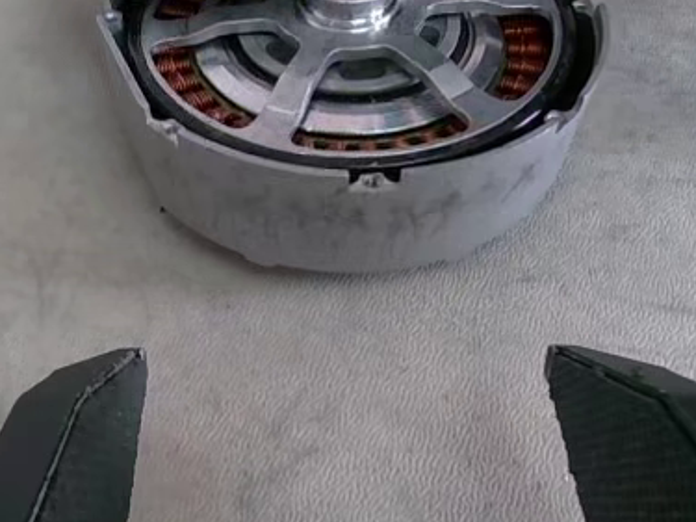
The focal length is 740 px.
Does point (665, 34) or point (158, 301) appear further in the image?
point (665, 34)

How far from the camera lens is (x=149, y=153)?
4.88 inches

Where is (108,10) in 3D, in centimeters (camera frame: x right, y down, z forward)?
(-4.5, -4.7, 13.7)

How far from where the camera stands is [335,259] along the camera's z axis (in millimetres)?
122

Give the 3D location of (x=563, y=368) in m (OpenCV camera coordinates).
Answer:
(0.030, 0.015, 0.105)

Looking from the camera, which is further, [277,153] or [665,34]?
[665,34]

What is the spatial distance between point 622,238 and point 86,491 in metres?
0.103

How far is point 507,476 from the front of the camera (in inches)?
4.07

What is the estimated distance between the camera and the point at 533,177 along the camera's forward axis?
0.412 ft

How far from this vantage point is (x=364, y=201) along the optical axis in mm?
113

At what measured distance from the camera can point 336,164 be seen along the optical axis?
0.114 m

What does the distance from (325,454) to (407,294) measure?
0.109ft

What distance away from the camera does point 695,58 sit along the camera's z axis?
0.173 meters

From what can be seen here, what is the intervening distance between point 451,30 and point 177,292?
0.071 meters

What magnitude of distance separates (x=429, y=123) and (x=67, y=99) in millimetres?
79

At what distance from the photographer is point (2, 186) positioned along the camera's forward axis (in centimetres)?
13.5

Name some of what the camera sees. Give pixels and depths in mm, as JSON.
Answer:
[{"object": "spoked rotor", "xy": [349, 36], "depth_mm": 134}, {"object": "motor housing", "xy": [349, 212], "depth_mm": 115}]

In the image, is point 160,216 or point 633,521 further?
point 160,216
